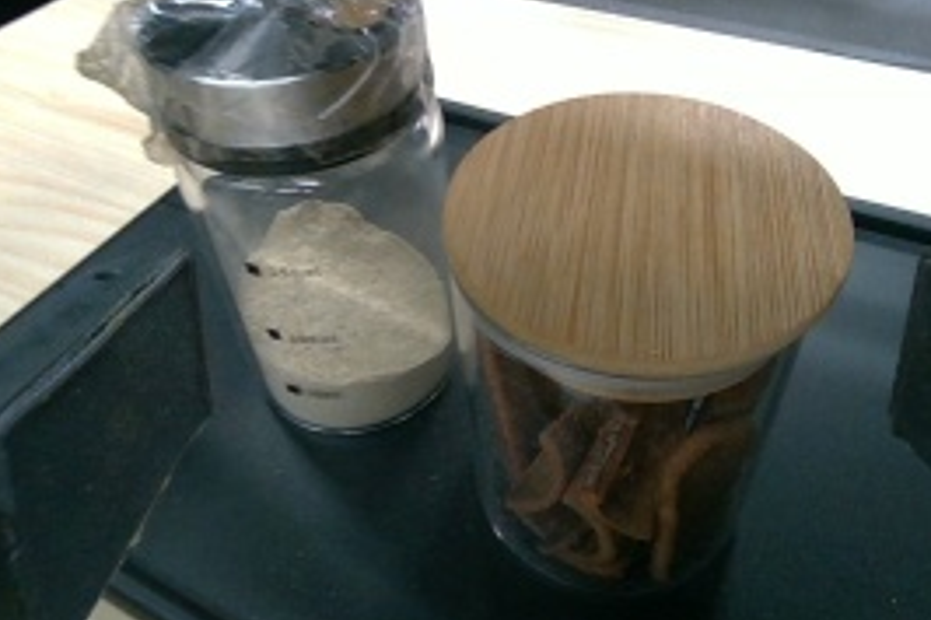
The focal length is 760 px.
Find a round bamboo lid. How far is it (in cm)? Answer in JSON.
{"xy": [649, 225], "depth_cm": 12.7}
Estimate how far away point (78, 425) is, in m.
0.06
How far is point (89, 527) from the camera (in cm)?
6.5
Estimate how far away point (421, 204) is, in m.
0.17
